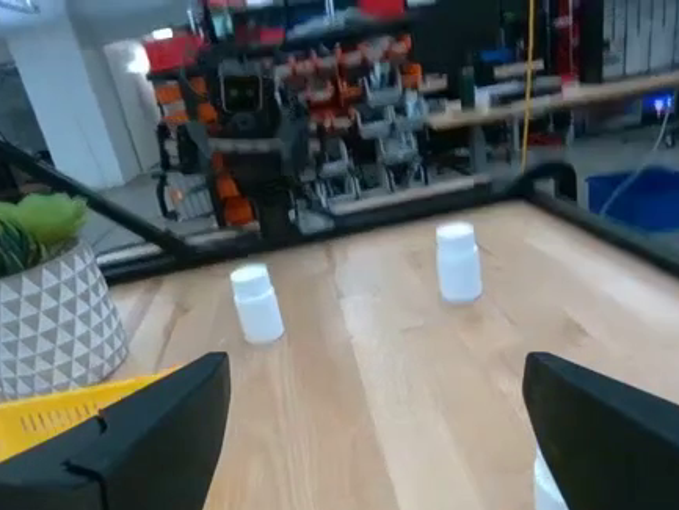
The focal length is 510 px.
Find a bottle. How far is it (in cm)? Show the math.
Location: (254, 298)
Edges: (245, 265), (267, 342)
Size in pixels = sqrt((267 - 245)^2 + (342 - 265)^2) = 80 px
Real size ≈ 7.7 cm
Distance = focal length * real size / size in pixels = 510 * 7.7 / 80 = 49.1 cm
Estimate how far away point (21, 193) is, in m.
0.69
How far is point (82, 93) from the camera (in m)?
4.09
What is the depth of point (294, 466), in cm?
33.0
